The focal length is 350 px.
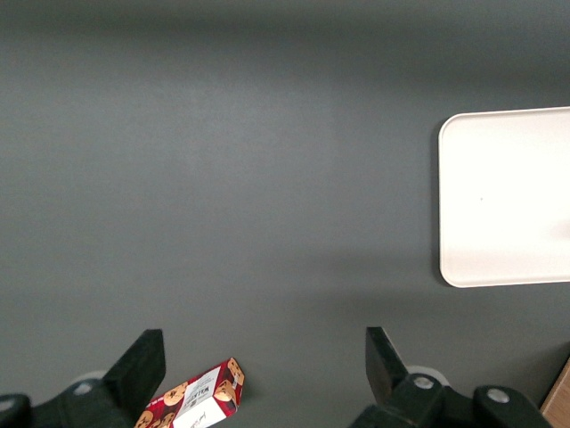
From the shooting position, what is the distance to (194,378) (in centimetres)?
57.5

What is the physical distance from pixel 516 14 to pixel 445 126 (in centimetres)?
18.3

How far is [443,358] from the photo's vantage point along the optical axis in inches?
22.26

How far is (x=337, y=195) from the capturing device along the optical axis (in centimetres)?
53.6

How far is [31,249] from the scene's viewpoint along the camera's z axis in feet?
1.829

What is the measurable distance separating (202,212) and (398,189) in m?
0.307

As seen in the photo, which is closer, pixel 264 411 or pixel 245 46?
pixel 245 46

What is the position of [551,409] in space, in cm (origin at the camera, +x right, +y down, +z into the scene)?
(41.9, 30.3, 54.9)

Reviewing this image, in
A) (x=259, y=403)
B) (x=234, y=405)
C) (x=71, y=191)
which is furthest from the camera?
(x=259, y=403)

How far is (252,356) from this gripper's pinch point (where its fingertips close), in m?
0.448

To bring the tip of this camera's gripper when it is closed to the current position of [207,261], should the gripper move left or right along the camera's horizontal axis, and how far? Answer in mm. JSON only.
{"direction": "left", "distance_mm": 116}

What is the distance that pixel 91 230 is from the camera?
55.2cm

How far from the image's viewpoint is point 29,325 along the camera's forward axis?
1.884 feet

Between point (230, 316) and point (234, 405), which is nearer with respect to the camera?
point (234, 405)

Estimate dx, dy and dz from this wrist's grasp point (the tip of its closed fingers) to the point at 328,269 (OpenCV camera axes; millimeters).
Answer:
(77, 29, 388)

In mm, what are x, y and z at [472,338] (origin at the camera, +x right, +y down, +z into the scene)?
(302, 195, 560)

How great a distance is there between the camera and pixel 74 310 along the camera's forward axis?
1.867ft

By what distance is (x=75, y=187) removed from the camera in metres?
0.543

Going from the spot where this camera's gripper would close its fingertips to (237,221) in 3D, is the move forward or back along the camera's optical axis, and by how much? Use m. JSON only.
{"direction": "forward", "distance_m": 0.381}

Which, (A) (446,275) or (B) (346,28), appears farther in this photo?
(A) (446,275)

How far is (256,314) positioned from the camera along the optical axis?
22.16 inches

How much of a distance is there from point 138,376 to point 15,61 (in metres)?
0.612

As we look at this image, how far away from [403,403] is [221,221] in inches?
18.67

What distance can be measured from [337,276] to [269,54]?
35.5 centimetres

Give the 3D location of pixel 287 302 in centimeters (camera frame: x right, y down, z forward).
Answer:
(-0.1, 13.6, 55.9)

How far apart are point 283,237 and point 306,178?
3.89 inches

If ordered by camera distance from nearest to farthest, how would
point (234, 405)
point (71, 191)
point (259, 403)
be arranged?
point (234, 405), point (71, 191), point (259, 403)
